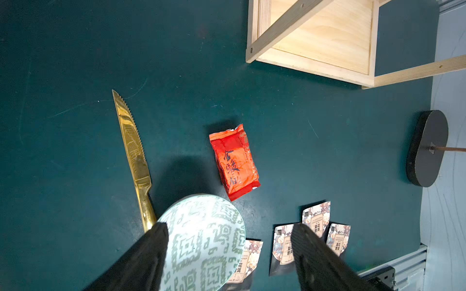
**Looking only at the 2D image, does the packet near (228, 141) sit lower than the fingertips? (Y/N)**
N

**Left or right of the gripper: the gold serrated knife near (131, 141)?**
left

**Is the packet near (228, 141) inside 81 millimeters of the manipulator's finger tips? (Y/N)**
N

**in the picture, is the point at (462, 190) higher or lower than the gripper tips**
higher

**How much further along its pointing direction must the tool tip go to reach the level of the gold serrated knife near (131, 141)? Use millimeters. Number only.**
120

